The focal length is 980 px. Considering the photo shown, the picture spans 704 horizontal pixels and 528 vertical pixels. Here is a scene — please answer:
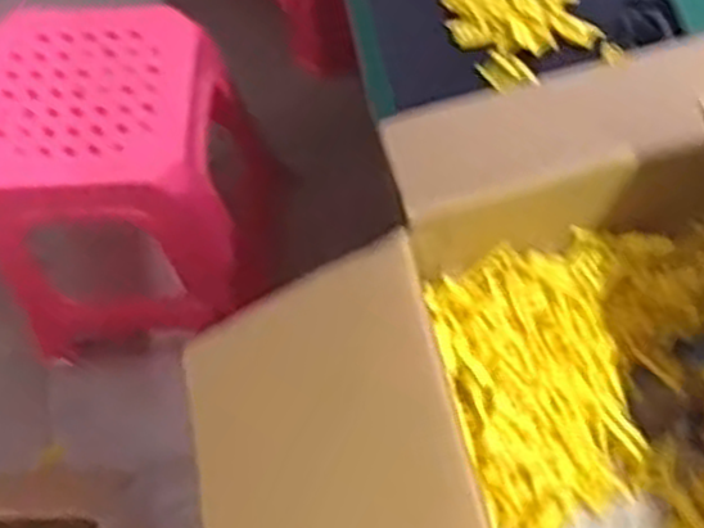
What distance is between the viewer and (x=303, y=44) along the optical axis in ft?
6.958

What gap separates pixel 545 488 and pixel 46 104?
979mm

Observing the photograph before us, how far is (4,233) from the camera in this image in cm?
160.4

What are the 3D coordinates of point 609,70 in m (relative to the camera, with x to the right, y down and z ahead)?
(0.211, -0.159, 0.777)

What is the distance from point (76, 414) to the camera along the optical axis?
6.074ft

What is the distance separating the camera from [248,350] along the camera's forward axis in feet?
2.127

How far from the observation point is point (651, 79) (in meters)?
0.752

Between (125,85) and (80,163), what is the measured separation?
0.140 m

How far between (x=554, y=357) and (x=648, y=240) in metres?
0.122

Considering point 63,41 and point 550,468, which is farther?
point 63,41

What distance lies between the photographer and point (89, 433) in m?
1.850

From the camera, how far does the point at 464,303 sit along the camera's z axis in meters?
0.690

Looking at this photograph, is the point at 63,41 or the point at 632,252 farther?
the point at 63,41

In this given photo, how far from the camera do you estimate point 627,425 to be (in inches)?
26.97

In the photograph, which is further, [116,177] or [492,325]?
[116,177]

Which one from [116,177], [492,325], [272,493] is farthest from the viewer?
[116,177]

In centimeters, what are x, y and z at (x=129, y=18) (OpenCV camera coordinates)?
(-32.7, -36.5, 147.6)

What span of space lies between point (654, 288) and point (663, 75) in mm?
177

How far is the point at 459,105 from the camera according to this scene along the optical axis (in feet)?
2.649

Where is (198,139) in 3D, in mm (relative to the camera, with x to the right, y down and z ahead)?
(-213, -176, 1399)

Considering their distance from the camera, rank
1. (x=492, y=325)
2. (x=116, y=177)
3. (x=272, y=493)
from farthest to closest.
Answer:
1. (x=116, y=177)
2. (x=492, y=325)
3. (x=272, y=493)

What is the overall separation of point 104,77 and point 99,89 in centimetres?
1.8

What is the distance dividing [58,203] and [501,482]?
2.931 feet
